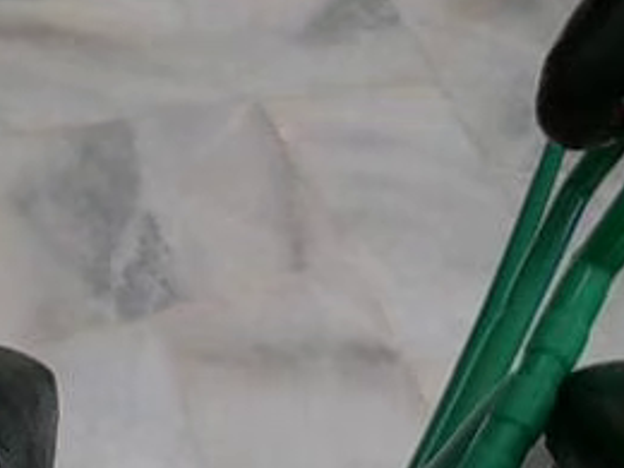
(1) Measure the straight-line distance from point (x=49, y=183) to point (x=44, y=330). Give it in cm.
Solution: 17.6 cm
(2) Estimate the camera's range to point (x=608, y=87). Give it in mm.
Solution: 132 mm
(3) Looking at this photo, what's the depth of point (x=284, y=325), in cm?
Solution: 101.7 cm
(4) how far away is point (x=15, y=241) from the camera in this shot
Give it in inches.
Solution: 37.8 in
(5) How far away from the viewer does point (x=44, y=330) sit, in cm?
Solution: 91.7 cm
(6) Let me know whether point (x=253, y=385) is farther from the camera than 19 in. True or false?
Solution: true
